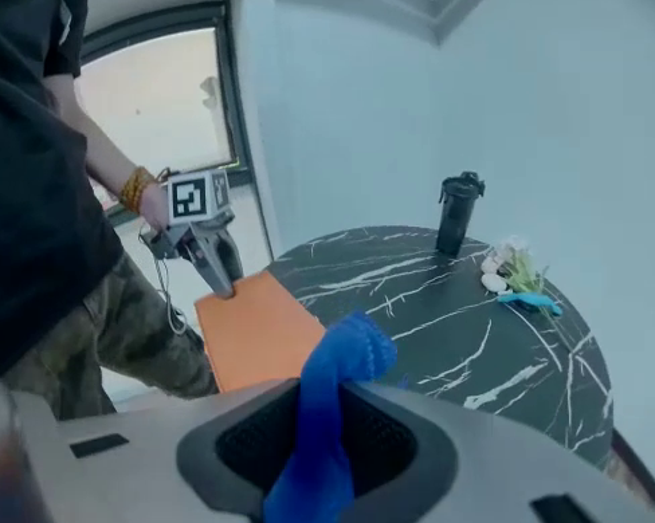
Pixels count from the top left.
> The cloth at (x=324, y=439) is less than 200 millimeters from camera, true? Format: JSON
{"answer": true}
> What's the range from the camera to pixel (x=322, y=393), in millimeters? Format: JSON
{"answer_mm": 92}
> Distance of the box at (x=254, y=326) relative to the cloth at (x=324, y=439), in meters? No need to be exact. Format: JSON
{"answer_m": 0.19}
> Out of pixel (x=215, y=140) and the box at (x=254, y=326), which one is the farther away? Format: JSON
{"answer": "pixel (x=215, y=140)"}
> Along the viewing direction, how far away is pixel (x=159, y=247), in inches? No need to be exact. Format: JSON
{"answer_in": 10}
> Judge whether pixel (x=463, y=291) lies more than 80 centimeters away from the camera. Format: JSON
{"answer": false}
